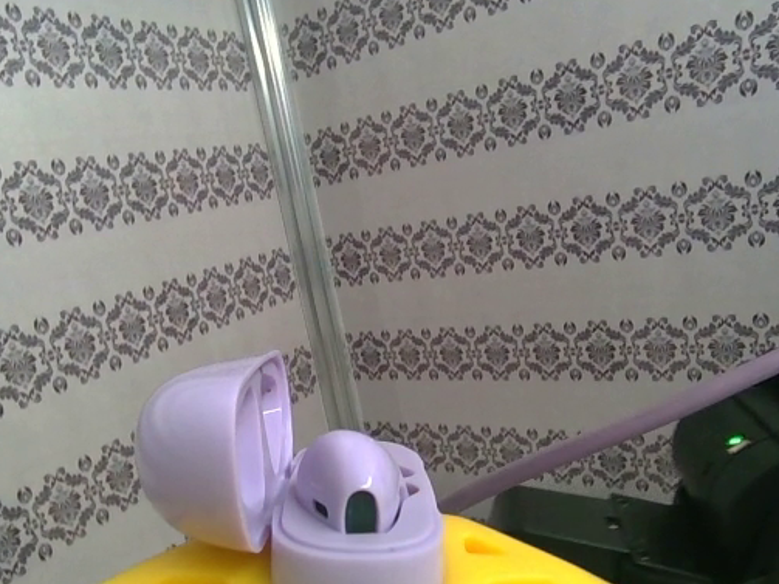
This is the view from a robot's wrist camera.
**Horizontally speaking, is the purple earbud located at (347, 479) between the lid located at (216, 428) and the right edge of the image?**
Yes

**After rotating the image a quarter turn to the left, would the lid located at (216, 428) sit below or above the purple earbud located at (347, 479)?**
Below

